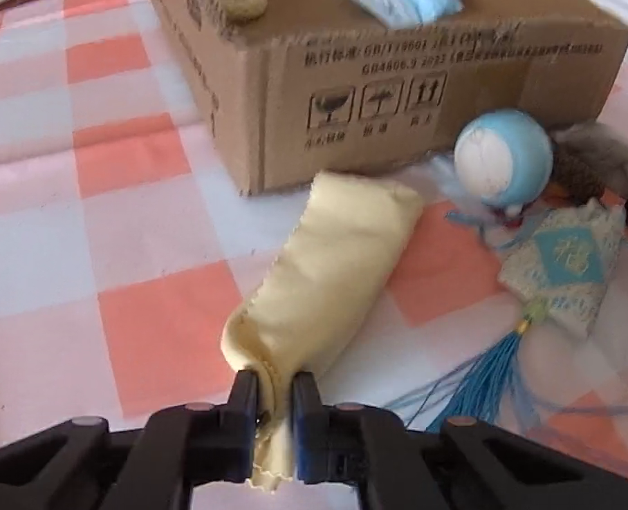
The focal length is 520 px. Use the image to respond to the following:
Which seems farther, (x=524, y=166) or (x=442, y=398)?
(x=524, y=166)

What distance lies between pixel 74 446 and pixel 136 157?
0.192 metres

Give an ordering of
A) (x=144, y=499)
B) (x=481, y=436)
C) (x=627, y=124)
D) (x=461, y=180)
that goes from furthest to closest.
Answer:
(x=627, y=124), (x=461, y=180), (x=481, y=436), (x=144, y=499)

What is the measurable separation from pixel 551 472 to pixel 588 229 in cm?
16.0

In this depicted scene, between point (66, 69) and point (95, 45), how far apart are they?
3.5 cm

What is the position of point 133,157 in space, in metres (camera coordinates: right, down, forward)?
(-0.090, -0.049, 0.244)

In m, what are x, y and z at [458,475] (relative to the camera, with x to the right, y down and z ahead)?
(0.025, 0.038, 0.080)

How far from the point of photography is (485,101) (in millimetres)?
243

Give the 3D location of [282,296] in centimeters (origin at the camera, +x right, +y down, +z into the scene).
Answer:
(-1.1, 1.4, 17.4)

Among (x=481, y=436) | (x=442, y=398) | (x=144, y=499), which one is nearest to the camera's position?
(x=144, y=499)

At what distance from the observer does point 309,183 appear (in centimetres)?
23.7

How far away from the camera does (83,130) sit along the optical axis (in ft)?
0.832

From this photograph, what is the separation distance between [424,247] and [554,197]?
0.295ft

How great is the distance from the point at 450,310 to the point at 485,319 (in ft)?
0.051

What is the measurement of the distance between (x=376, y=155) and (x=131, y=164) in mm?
119

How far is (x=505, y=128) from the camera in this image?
0.214 metres

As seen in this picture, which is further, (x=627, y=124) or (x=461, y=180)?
(x=627, y=124)

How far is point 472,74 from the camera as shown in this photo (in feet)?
0.737

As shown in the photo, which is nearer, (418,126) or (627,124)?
(418,126)

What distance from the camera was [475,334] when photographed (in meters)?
0.196

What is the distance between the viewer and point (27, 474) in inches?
2.83

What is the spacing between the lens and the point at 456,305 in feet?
0.670

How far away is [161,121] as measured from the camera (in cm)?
26.4
